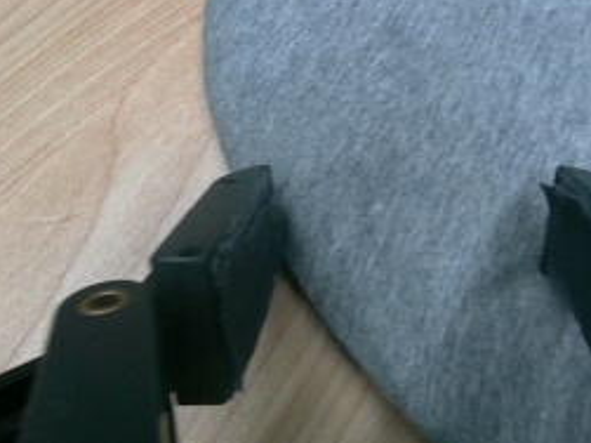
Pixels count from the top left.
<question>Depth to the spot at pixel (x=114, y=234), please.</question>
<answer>approx. 0.116 m</answer>
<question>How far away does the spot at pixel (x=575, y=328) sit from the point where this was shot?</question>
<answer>approx. 0.088 m</answer>
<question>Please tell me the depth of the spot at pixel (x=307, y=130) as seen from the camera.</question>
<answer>approx. 0.108 m</answer>
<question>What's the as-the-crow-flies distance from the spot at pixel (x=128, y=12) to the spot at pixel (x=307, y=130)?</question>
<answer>approx. 0.061 m</answer>
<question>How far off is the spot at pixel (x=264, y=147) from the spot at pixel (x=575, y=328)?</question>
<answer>approx. 0.072 m</answer>
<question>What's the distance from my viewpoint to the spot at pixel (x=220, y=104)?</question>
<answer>approx. 0.123 m</answer>
